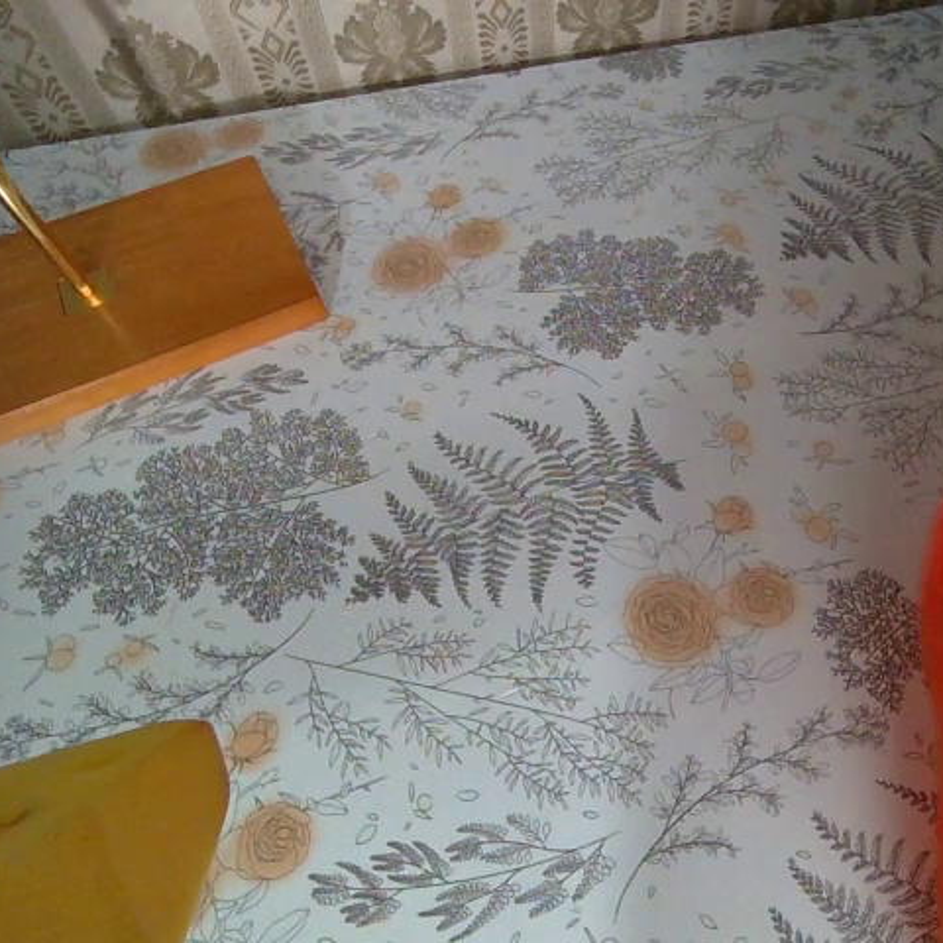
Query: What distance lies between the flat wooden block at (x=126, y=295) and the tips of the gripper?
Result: 39.4 cm away.
